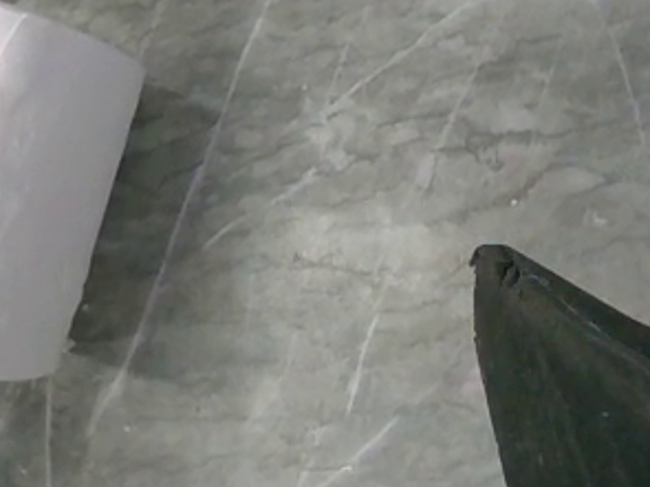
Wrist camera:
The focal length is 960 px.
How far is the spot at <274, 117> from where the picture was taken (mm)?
316 mm

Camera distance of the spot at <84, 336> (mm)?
335 mm

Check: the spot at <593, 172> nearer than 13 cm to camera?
No

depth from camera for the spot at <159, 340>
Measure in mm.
324 mm

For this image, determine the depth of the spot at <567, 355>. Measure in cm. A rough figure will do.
11 cm

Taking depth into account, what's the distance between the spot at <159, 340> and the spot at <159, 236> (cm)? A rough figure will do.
4 cm

